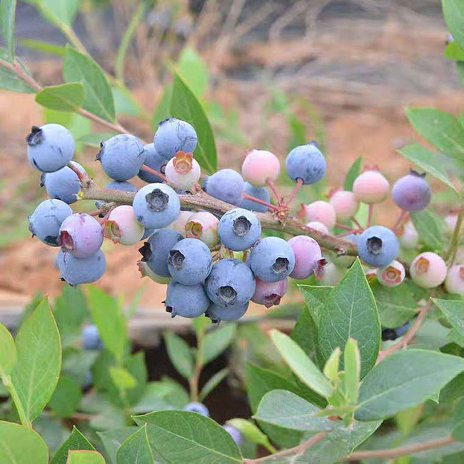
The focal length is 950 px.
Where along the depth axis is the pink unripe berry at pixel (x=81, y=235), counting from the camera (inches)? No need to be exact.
11
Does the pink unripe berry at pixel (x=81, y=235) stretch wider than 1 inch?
No
